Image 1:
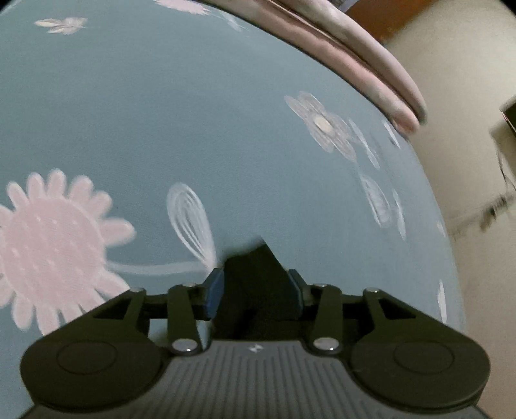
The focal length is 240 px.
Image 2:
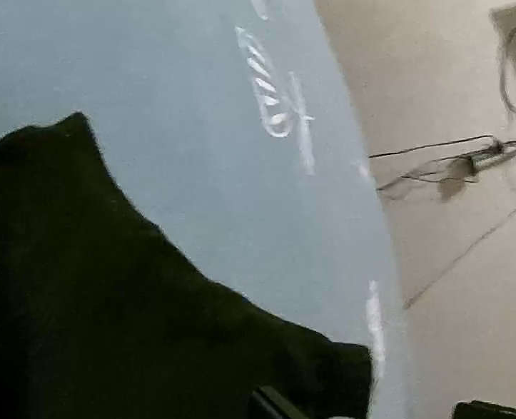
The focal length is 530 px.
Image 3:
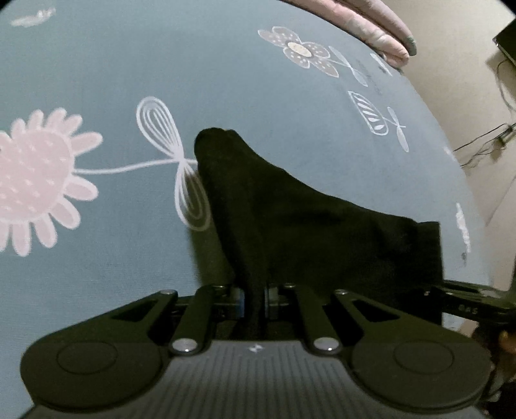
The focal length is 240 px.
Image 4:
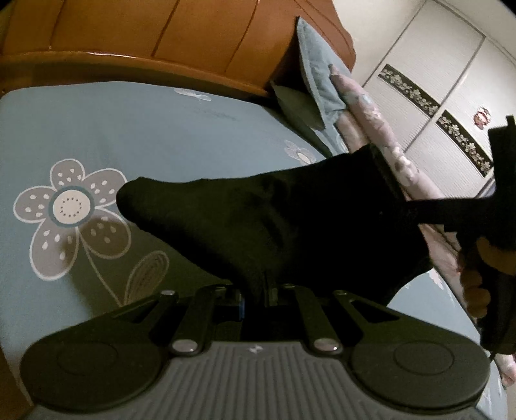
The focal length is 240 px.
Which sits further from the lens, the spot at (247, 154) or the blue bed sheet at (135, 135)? The spot at (247, 154).
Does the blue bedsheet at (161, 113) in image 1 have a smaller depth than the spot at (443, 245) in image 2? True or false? True.
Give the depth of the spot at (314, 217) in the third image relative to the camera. 0.213m.
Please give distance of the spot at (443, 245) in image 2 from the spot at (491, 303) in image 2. 0.223m.
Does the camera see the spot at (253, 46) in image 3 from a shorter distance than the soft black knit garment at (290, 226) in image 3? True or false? False.
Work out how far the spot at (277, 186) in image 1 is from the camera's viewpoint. 0.298m.
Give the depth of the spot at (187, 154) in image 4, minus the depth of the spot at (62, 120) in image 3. 0.223m.
